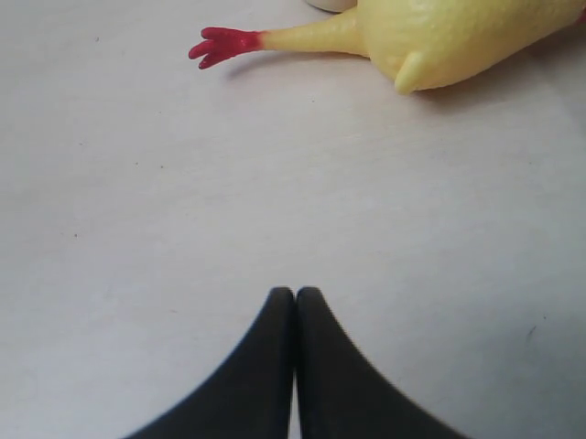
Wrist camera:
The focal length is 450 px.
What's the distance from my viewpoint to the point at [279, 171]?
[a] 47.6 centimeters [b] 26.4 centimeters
[b]
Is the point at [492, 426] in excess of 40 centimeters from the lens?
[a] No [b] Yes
[a]
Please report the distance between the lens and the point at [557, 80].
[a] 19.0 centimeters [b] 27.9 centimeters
[b]
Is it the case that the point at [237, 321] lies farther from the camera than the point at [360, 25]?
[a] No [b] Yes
[a]
